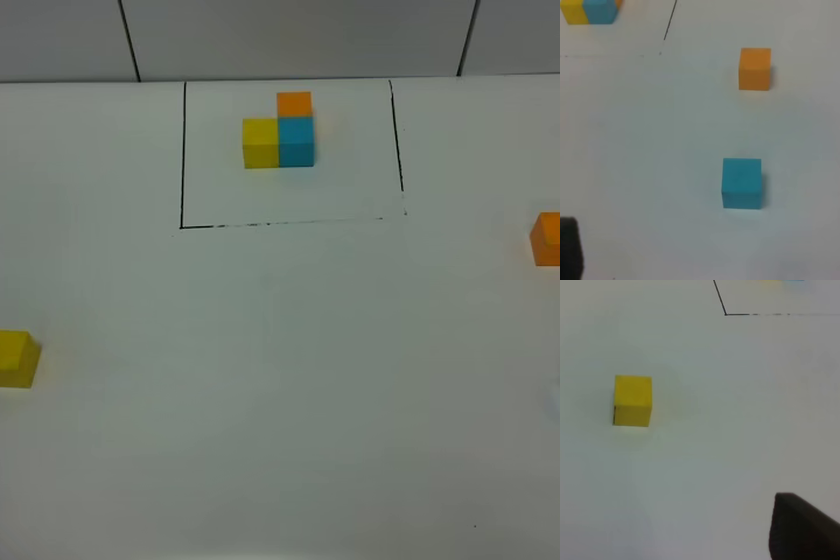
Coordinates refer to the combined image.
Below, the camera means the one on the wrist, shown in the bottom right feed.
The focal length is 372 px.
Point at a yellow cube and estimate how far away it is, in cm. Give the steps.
Pixel: (632, 400)
Edge pixels: (632, 426), (634, 375)
Size in the image = sqrt((634 - 632)**2 + (426 - 375)**2) = 51 px
Physical size ~ 5.5 cm
Distance = focal length * physical size / size in the image = 372 * 5.5 / 51 = 40.1 cm
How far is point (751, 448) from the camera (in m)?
0.407
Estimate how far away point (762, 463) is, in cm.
39.8
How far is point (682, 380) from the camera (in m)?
0.452
